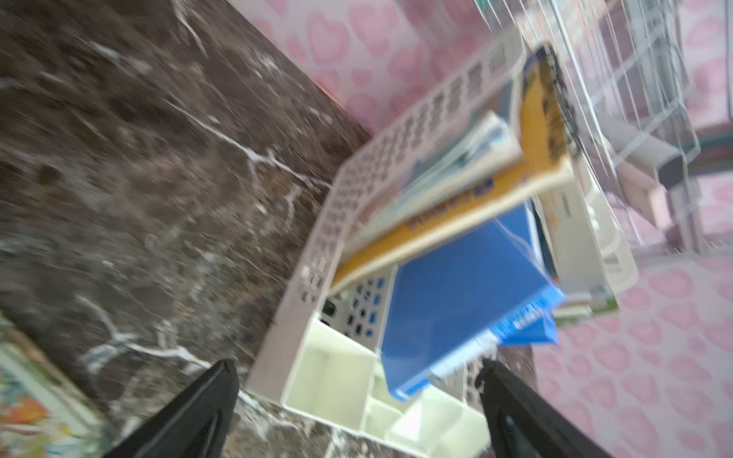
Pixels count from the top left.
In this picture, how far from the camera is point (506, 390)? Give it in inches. Roughly 3.2 in
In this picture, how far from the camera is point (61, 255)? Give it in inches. Roughly 7.9 in
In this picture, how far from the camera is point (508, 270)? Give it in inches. Roughly 8.1 in
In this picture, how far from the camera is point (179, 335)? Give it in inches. Roughly 9.2 in
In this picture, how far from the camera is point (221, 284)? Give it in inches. Roughly 10.5 in
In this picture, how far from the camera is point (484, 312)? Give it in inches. Roughly 8.0 in
